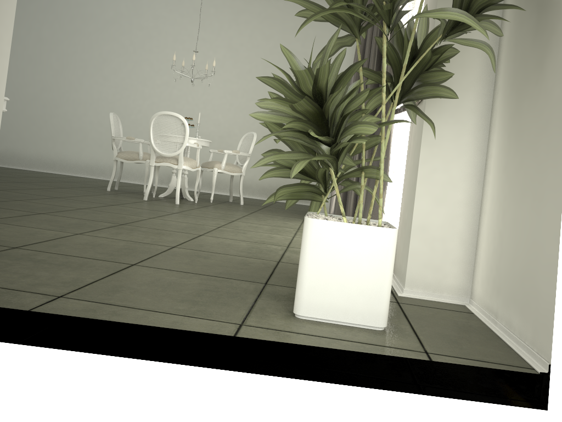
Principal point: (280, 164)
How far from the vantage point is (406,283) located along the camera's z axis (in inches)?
89.4

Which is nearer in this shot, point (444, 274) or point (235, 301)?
point (235, 301)

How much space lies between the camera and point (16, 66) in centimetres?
933

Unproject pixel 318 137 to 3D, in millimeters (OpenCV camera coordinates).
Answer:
(115, -87, 1503)

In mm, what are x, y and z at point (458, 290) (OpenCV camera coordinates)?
(824, 580, 2248)

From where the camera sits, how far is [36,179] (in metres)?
7.00

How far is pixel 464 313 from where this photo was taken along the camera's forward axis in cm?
206

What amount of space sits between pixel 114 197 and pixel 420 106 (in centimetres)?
416

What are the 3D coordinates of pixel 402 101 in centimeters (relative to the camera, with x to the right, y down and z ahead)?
(50, -26, 200)

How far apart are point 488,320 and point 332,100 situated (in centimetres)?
112

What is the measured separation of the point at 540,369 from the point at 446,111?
1.20 meters

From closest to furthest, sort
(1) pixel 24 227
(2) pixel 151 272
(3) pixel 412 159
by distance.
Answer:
(2) pixel 151 272 < (3) pixel 412 159 < (1) pixel 24 227

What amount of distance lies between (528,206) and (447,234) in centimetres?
57

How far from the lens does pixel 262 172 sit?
28.9 ft

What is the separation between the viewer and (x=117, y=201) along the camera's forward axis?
5100 millimetres

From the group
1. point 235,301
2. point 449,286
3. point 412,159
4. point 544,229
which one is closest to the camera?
point 544,229

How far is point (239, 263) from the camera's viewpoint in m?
2.56

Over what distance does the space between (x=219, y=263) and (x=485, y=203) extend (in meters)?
1.32

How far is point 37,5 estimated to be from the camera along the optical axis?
30.6 feet

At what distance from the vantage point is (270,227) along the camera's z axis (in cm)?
446

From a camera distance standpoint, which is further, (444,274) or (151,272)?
(444,274)

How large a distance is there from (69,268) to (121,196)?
398cm

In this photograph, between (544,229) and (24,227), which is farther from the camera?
(24,227)
